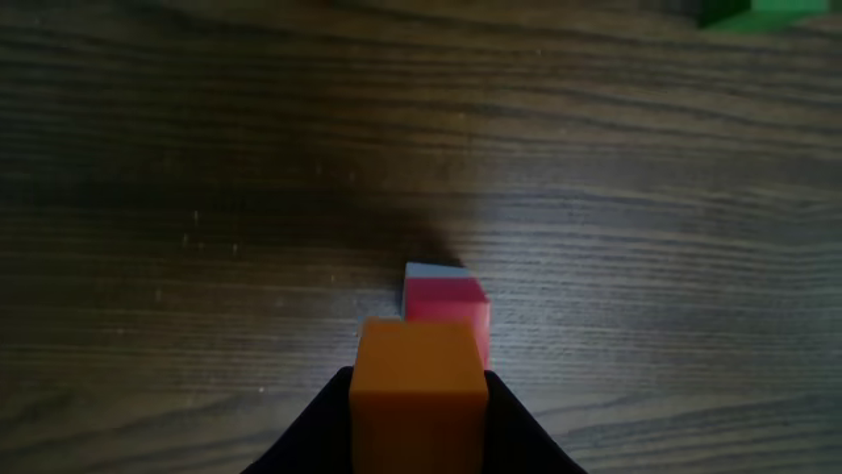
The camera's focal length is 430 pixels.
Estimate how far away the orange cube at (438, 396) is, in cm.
7.8
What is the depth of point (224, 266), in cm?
17.6
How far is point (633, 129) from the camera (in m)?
0.173
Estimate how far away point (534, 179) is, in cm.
17.5
